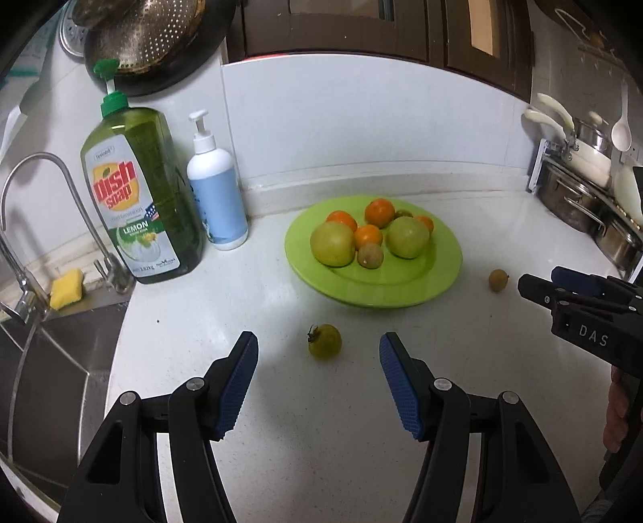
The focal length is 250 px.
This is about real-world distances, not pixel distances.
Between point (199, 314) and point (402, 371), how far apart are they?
0.754 ft

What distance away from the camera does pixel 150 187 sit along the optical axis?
0.205 metres

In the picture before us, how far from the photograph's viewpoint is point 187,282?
28.4 centimetres

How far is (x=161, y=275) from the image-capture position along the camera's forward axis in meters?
0.278

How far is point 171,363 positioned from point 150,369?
2.8 cm

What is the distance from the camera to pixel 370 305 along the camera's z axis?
0.222 m

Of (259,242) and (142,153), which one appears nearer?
(142,153)

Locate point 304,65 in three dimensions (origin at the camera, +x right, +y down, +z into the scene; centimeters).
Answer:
(-2.0, -28.8, 25.3)

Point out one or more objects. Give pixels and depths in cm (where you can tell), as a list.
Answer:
- small brown-yellow fruit (498,279): 23.3 cm
- green plate (442,277): 24.5 cm
- small green tomato (324,341): 19.2 cm
- yellow sponge (66,288)
- green dish soap bottle (138,197): 20.4 cm
- white-blue pump bottle (217,193): 26.4 cm

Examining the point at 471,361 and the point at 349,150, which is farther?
the point at 349,150

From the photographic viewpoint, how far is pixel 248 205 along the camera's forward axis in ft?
1.215

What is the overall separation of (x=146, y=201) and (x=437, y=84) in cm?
46.8

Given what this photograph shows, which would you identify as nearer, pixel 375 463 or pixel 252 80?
pixel 375 463

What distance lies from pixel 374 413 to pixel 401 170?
38.7cm

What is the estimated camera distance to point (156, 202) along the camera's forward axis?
21.9cm

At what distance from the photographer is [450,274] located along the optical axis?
0.805 feet

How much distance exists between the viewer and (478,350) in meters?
0.194

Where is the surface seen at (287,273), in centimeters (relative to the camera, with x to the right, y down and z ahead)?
(-3.5, 0.0, 28.6)
